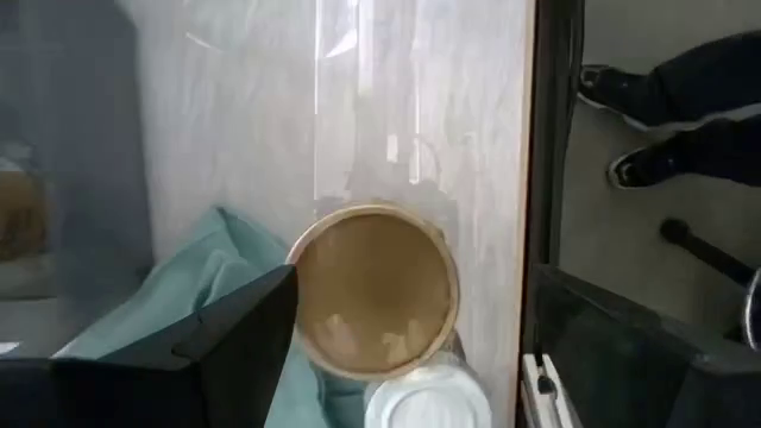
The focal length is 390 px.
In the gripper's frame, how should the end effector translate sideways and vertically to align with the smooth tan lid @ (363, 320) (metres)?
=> It's 0.017 metres to the left and 0.021 metres down.
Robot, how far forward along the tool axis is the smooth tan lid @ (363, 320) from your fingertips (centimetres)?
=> About 1.3 centimetres.
